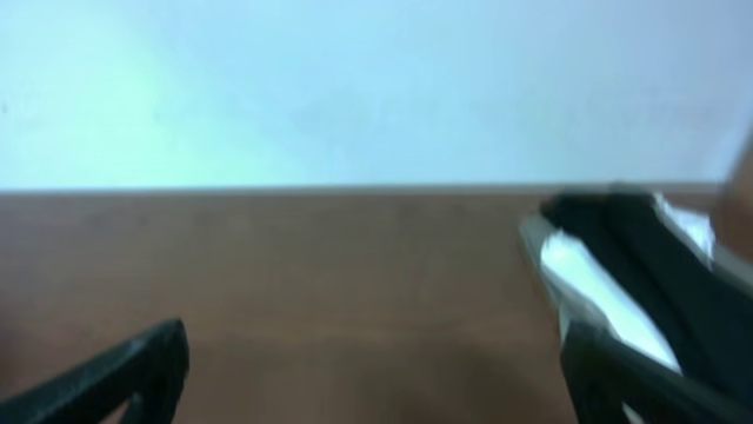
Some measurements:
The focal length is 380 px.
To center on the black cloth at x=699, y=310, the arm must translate right.
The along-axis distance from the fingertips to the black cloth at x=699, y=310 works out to 0.23 meters.
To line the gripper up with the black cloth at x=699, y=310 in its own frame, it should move 0.32 meters right and 0.17 meters down.
